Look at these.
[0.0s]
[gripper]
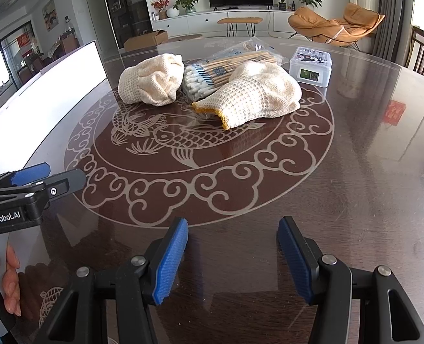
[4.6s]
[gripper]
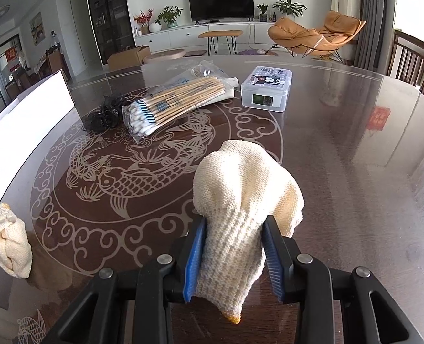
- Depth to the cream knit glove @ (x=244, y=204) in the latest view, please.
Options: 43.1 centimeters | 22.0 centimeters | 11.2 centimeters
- 11.2 centimeters
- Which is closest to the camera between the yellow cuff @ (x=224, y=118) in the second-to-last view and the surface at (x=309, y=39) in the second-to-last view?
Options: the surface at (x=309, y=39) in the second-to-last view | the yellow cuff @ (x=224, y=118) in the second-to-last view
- the yellow cuff @ (x=224, y=118) in the second-to-last view
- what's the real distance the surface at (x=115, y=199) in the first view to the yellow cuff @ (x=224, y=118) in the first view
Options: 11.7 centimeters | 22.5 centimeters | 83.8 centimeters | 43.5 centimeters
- 11.7 centimeters
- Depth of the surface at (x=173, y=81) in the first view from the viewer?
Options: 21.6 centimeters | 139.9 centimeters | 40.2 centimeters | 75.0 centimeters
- 21.6 centimeters
